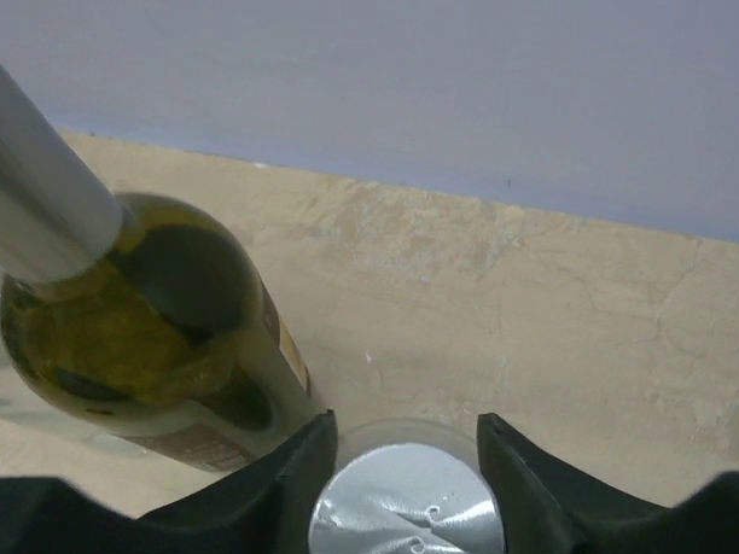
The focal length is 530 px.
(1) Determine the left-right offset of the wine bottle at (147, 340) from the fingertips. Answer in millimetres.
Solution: 69 mm left.
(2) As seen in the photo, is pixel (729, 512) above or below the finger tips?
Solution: Below.
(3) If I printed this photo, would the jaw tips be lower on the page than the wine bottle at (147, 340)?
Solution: Yes.
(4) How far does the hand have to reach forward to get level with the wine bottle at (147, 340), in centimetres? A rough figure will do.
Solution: Around 1 cm.
